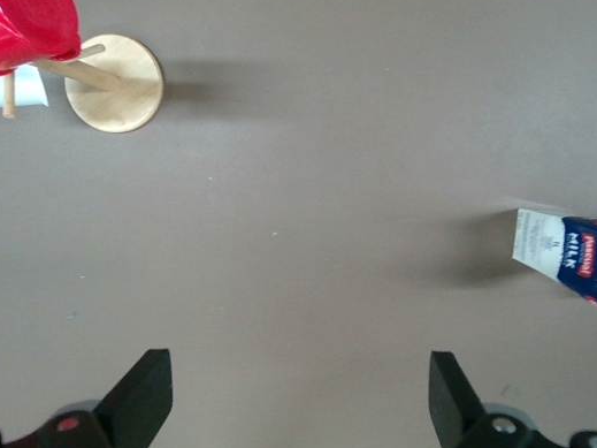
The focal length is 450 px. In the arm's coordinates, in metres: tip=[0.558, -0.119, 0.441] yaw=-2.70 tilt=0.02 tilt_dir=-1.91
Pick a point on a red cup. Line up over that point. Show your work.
Red cup: pixel (16, 9)
Spot straight below the gripper: (316, 231)
Gap right in the picture ≈ -0.190 m
Gap up in the picture ≈ 0.186 m
Picture right, in the arm's axes = (cos(yaw), sin(yaw)) = (cos(-2.70), sin(-2.70)) = (-0.904, -0.427)
Picture up, in the arm's axes = (-sin(yaw), cos(yaw)) = (0.427, -0.904)
Move = gap right × picture right + gap up × picture up = -0.190 × (-0.904, -0.427) + 0.186 × (0.427, -0.904) = (0.251, -0.087) m
New position = tip + move = (0.558, -0.119) + (0.251, -0.087) = (0.809, -0.206) m
Length of the move = √(0.251² + (-0.087)²) = 0.266 m
Lined up before the move (within 0.02 m)? 0.266 ≥ 0.02, so no
